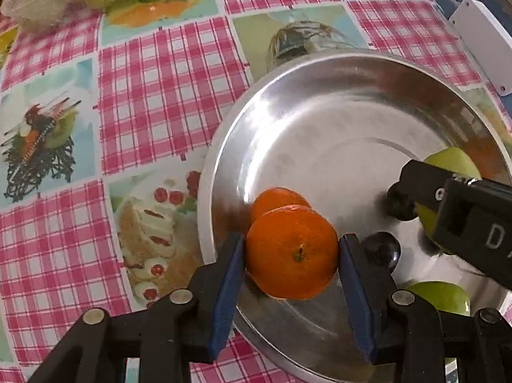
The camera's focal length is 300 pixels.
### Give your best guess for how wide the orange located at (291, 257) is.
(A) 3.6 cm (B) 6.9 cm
A

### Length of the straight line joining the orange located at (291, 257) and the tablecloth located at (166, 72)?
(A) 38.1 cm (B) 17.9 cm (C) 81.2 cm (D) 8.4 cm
B

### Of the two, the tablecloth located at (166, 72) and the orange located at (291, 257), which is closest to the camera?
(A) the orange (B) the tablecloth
A

